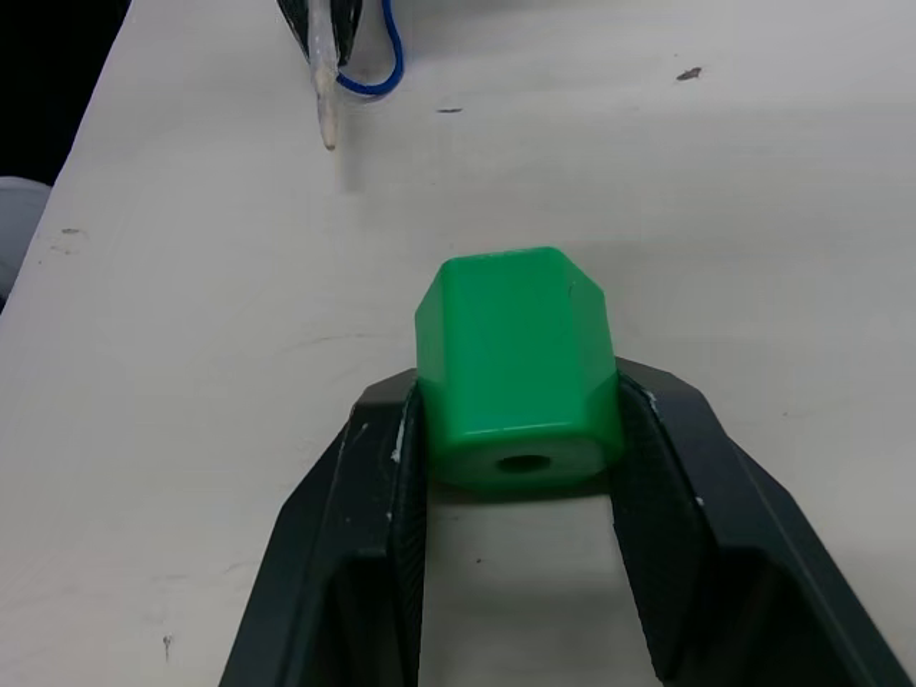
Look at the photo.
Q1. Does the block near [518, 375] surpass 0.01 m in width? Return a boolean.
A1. True

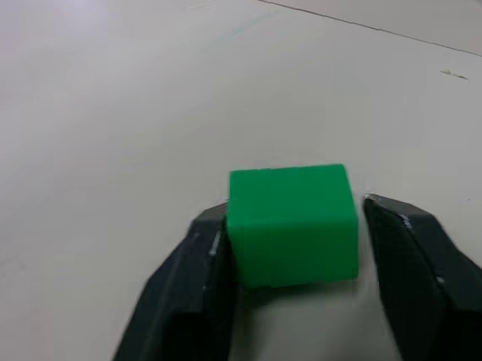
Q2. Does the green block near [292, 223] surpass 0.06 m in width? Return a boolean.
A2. False

